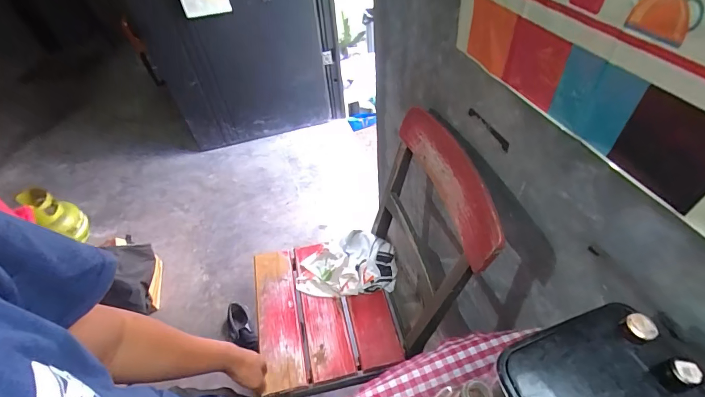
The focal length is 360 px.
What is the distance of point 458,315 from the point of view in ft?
3.352

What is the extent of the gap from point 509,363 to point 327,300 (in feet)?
2.136

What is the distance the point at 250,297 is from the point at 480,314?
0.906 m

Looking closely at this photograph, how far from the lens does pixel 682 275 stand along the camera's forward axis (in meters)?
0.400

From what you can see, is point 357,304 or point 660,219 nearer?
point 660,219

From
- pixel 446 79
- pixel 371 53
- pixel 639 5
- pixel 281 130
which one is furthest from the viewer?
pixel 371 53

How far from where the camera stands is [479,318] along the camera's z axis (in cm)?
98.1

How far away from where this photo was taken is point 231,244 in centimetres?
165.7

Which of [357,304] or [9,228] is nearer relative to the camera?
[9,228]

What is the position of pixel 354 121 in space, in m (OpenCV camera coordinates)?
(0.010, -0.491, 2.277)

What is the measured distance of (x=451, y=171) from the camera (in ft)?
2.318

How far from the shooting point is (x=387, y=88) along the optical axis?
106.3 centimetres

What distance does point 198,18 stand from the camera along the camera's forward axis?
1.577 meters

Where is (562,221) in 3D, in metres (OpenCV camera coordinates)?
(0.329, 0.036, 0.556)

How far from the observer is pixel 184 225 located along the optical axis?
5.717 feet

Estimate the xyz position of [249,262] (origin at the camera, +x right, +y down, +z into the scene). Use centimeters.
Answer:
(-45.8, 28.3, 157.9)

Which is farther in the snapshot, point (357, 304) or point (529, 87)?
point (357, 304)

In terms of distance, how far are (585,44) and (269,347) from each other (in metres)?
0.919

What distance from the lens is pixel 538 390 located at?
38.6cm

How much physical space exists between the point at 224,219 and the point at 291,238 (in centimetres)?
36.9

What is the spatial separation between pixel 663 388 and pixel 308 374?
72.2cm

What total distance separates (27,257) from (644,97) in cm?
58.3

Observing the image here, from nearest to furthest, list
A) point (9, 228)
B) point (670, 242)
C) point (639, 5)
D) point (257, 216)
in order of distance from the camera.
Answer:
point (9, 228), point (639, 5), point (670, 242), point (257, 216)
